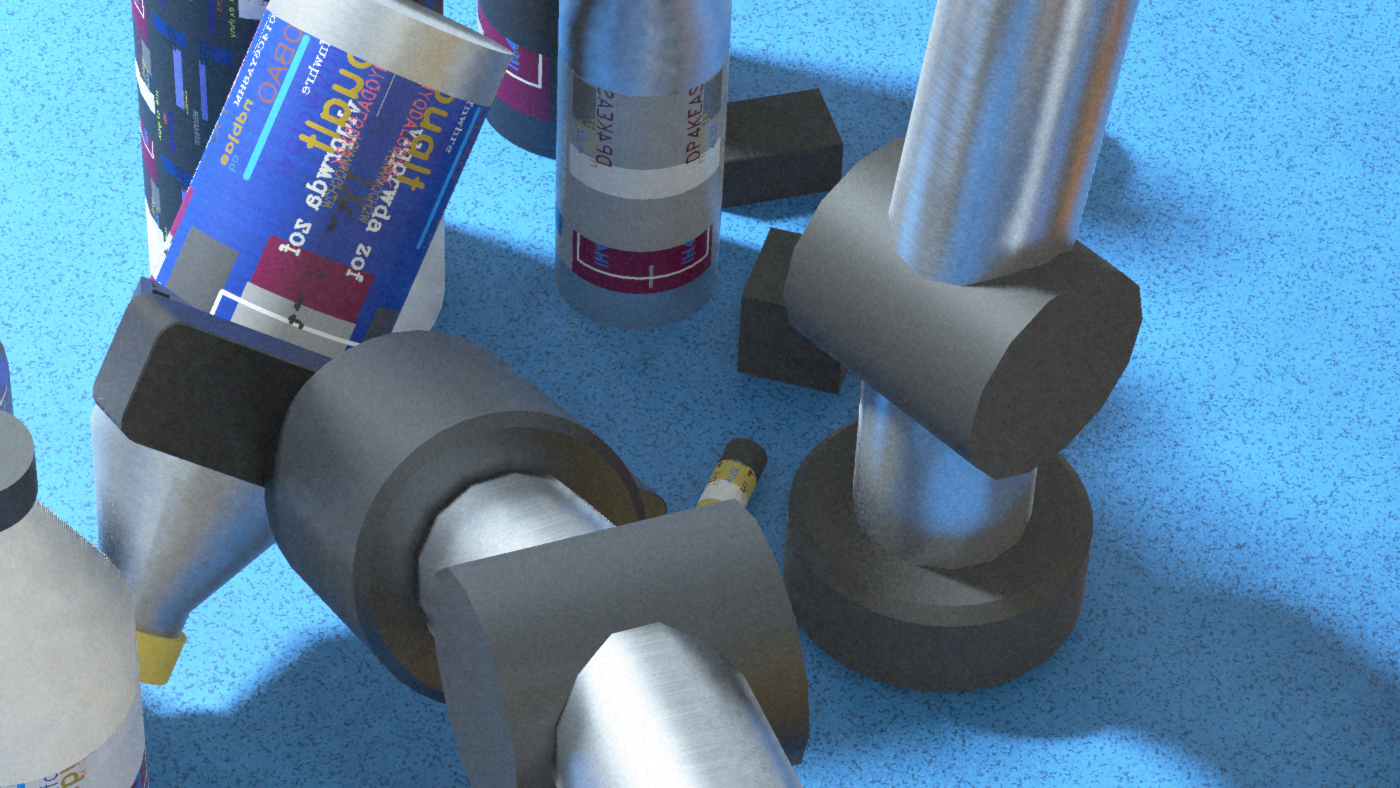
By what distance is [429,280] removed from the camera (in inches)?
52.39

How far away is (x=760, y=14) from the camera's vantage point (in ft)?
4.77

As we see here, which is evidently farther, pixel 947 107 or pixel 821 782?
pixel 821 782

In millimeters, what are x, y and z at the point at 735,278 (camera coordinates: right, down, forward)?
(11, -35, 1366)

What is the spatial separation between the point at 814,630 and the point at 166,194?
0.23 metres

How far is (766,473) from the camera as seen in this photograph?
1.31m

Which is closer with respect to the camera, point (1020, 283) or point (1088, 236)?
point (1020, 283)

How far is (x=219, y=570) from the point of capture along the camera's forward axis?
119.6cm

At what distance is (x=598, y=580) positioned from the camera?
37.29 inches

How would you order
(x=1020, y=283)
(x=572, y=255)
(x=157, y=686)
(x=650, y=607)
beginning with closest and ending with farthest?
(x=650, y=607) < (x=1020, y=283) < (x=157, y=686) < (x=572, y=255)

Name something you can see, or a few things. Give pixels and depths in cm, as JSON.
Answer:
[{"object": "block", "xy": [780, 148], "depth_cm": 137.9}]

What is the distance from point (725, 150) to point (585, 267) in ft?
0.23

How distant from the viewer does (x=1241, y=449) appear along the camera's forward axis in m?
1.32

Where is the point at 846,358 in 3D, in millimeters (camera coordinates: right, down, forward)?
(39, -9, 1197)

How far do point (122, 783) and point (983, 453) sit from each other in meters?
0.24

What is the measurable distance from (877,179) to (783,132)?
0.654 ft

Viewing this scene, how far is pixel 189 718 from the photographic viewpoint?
1234 millimetres

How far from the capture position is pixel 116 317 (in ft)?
4.41
